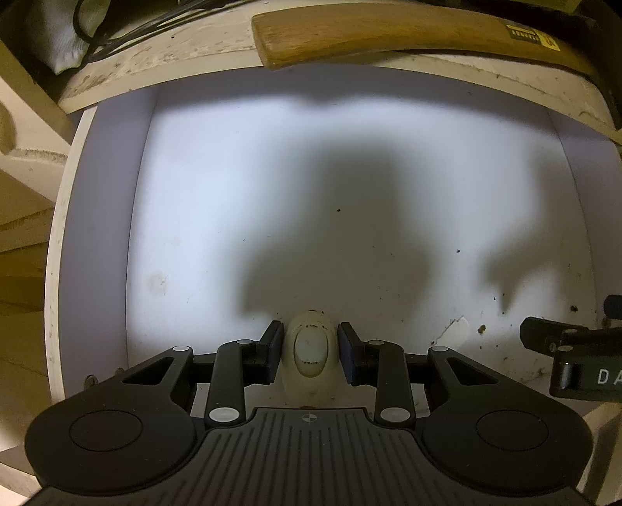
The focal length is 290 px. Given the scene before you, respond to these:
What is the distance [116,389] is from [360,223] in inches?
6.28

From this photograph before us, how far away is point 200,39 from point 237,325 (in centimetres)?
16.4

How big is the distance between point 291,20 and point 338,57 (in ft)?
0.08

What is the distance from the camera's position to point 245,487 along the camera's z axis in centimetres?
3.9

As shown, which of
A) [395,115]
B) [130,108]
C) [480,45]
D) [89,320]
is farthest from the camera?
[395,115]

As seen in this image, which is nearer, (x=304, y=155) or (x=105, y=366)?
(x=105, y=366)

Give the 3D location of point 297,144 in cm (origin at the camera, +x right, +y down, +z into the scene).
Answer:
(-0.8, -8.2, 19.1)

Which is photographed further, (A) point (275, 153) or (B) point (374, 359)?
(A) point (275, 153)

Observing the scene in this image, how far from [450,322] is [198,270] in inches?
6.53

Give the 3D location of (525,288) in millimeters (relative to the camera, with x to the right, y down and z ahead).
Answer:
(165, 19, 176)

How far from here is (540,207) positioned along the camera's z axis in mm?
188

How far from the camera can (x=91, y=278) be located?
131 mm

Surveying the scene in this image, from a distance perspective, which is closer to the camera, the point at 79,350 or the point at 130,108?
the point at 79,350

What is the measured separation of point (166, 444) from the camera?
0.05 metres

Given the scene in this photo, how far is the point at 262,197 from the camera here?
18.3cm

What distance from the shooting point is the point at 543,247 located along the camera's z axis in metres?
0.18

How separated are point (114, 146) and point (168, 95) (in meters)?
0.09

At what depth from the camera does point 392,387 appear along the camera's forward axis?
0.240ft

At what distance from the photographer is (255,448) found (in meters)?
0.05

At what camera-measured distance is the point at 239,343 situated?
103 millimetres

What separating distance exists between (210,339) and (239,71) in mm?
213

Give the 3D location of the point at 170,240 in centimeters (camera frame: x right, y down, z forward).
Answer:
(-9.2, -1.5, 17.7)

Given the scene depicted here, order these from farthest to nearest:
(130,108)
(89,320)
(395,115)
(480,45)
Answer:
(395,115), (130,108), (89,320), (480,45)
